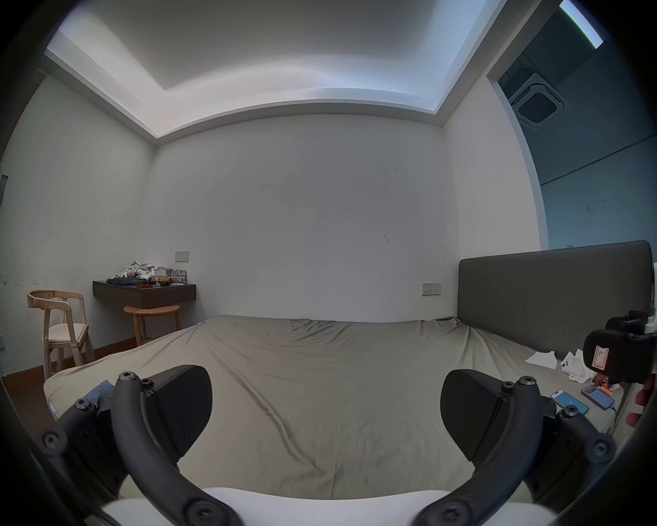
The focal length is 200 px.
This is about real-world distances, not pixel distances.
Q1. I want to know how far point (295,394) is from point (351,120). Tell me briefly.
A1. approx 2.08 metres

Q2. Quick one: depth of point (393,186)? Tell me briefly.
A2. 1.57 metres from the camera.

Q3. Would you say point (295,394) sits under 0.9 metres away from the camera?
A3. yep

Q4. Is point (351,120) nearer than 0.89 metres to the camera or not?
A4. nope

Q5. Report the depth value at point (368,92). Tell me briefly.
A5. 1.52 metres.

